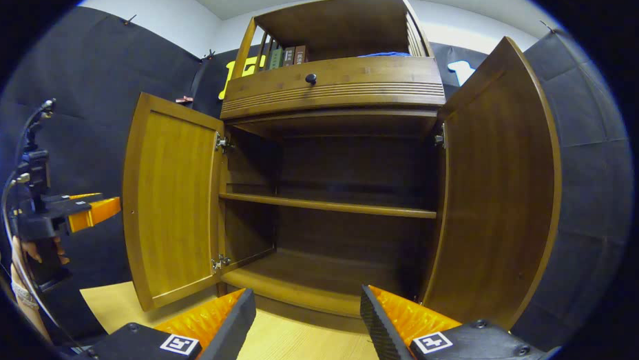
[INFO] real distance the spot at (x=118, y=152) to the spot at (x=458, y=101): 116 centimetres
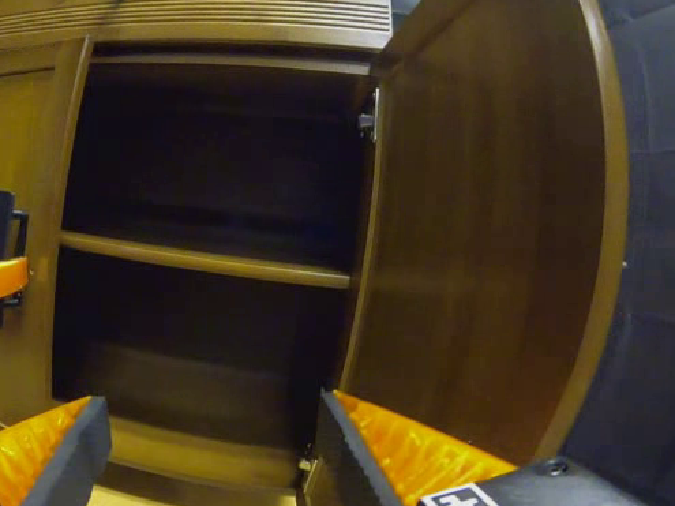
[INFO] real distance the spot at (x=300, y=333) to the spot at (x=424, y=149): 52 centimetres
